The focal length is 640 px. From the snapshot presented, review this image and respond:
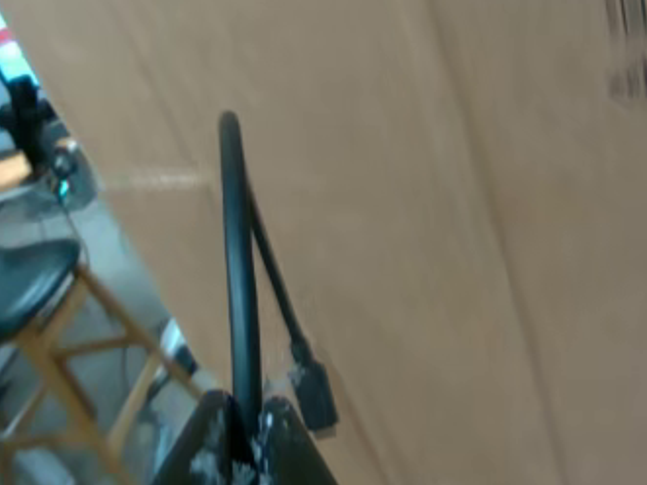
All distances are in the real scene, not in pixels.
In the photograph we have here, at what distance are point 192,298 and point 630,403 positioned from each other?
0.189 metres

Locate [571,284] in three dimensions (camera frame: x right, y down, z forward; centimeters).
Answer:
(9.1, 1.5, 24.9)

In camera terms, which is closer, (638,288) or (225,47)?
(225,47)

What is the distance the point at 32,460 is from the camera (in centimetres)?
182.7

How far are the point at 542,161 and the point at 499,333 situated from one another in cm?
8.0

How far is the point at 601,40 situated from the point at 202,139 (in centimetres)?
13.6

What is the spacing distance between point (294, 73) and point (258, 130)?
0.026 m

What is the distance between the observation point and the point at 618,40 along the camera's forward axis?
7.66 inches

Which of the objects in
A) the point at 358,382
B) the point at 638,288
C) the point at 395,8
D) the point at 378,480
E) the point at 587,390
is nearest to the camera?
the point at 395,8

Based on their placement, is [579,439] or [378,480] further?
[378,480]

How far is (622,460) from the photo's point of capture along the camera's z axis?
300 mm

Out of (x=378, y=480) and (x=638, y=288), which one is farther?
(x=378, y=480)

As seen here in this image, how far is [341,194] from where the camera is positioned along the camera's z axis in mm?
241

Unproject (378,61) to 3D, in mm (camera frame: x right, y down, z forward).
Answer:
(17, -60, 209)

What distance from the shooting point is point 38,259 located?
147.9 cm

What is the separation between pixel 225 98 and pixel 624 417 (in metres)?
0.212

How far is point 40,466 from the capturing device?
1.798 metres

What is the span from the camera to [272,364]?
0.982 feet

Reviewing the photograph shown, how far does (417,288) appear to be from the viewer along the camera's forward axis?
26.2 cm

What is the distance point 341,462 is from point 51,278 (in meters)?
1.212

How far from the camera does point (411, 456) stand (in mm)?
325

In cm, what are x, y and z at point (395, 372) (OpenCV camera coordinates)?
(3.1, 5.7, 29.2)

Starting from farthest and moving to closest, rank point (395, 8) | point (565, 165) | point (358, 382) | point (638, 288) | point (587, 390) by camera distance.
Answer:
point (358, 382), point (587, 390), point (638, 288), point (565, 165), point (395, 8)
